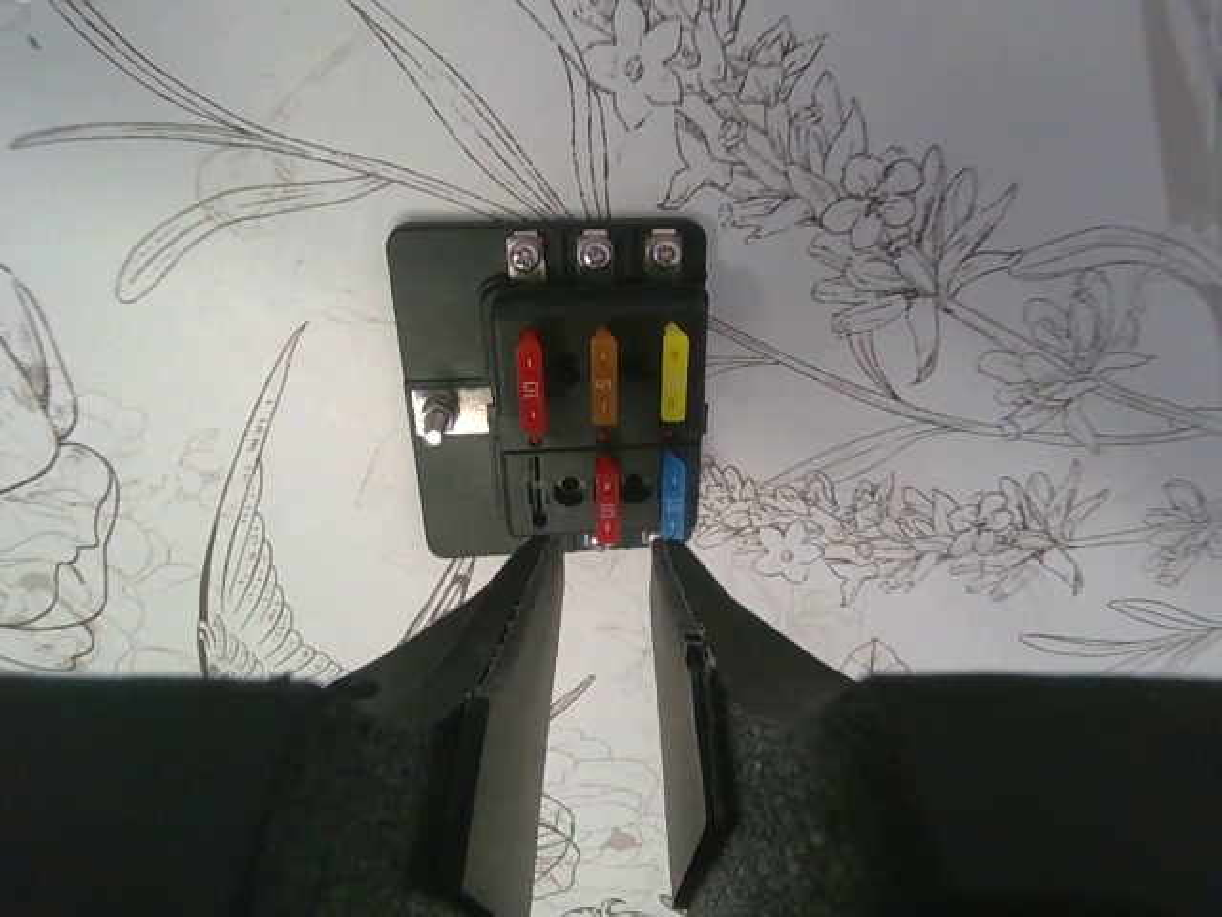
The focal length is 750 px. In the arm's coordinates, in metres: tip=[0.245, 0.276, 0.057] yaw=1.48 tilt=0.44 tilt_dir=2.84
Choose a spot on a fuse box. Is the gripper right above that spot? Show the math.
Fuse box: pixel (554, 335)
Going straight down, the gripper lands at: (580, 484)
Error right in the picture ~ -0.005 m
Error up in the picture ~ 0.036 m
Picture right, in the arm's axes = (cos(yaw), sin(yaw)) = (cos(1.48), sin(1.48)) = (0.091, 0.996)
Picture up, in the arm's axes = (-sin(yaw), cos(yaw)) = (-0.996, 0.091)
Move = error right * picture right + error up * picture up = -0.005 * (0.091, 0.996) + 0.036 * (-0.996, 0.091) = (-0.036, -0.002) m
Goal = tip + move = (0.245, 0.276) + (-0.036, -0.002) = (0.209, 0.274) m
Distance to move = sqrt((-0.036)**2 + (-0.002)**2) = 0.036 m
Lined up (within 0.02 m)? 0.036 >= 0.02, so no
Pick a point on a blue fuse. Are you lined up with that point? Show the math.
Blue fuse: pixel (673, 495)
Going straight down, the gripper lands at: (580, 484)
Error right in the picture ~ 0.021 m
Error up in the picture ~ -0.002 m
Picture right, in the arm's axes = (cos(yaw), sin(yaw)) = (cos(1.48), sin(1.48)) = (0.091, 0.996)
Picture up, in the arm's axes = (-sin(yaw), cos(yaw)) = (-0.996, 0.091)
Move = error right * picture right + error up * picture up = 0.021 * (0.091, 0.996) + (-0.002) * (-0.996, 0.091) = (0.004, 0.021) m
Goal = tip + move = (0.245, 0.276) + (0.004, 0.021) = (0.249, 0.297) m
Distance to move = sqrt(0.004**2 + 0.021**2) = 0.021 m
Lined up (within 0.02 m)? 0.021 >= 0.02, so no
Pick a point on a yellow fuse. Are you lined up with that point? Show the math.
Yellow fuse: pixel (676, 344)
Going straight down, the gripper lands at: (580, 484)
Error right in the picture ~ 0.021 m
Error up in the picture ~ 0.034 m
Picture right, in the arm's axes = (cos(yaw), sin(yaw)) = (cos(1.48), sin(1.48)) = (0.091, 0.996)
Picture up, in the arm's axes = (-sin(yaw), cos(yaw)) = (-0.996, 0.091)
Move = error right * picture right + error up * picture up = 0.021 * (0.091, 0.996) + 0.034 * (-0.996, 0.091) = (-0.032, 0.024) m
Goal = tip + move = (0.245, 0.276) + (-0.032, 0.024) = (0.213, 0.300) m
Distance to move = sqrt((-0.032)**2 + 0.024**2) = 0.040 m
Lined up (within 0.02 m)? 0.040 >= 0.02, so no
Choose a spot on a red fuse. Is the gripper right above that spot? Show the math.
Red fuse: pixel (531, 400)
Going straight down, the gripper lands at: (580, 484)
Error right in the picture ~ -0.010 m
Error up in the picture ~ 0.023 m
Picture right, in the arm's axes = (cos(yaw), sin(yaw)) = (cos(1.48), sin(1.48)) = (0.091, 0.996)
Picture up, in the arm's axes = (-sin(yaw), cos(yaw)) = (-0.996, 0.091)
Move = error right * picture right + error up * picture up = -0.010 * (0.091, 0.996) + 0.023 * (-0.996, 0.091) = (-0.024, -0.008) m
Goal = tip + move = (0.245, 0.276) + (-0.024, -0.008) = (0.221, 0.268) m
Distance to move = sqrt((-0.024)**2 + (-0.008)**2) = 0.025 m
Lined up (within 0.02 m)? 0.025 >= 0.02, so no
